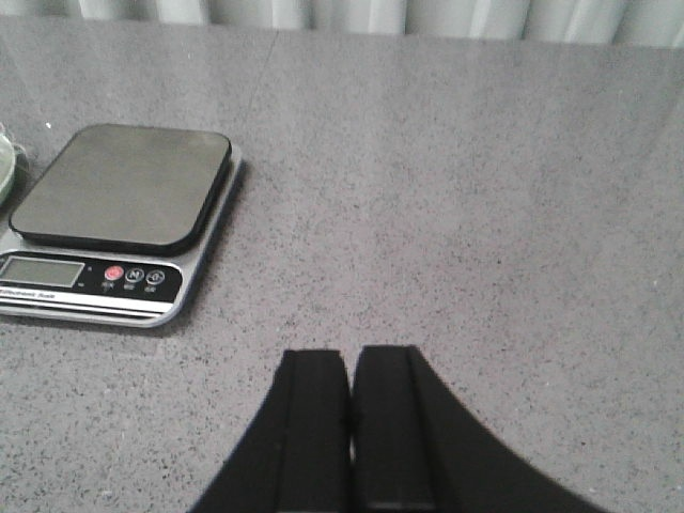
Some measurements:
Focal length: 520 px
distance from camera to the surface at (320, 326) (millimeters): 363
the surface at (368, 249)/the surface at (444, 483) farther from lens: surface at (368, 249)
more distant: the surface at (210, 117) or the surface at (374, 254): surface at (210, 117)
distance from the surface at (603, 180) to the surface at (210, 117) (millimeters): 388
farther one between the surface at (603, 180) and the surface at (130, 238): surface at (603, 180)
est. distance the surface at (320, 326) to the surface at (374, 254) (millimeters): 81
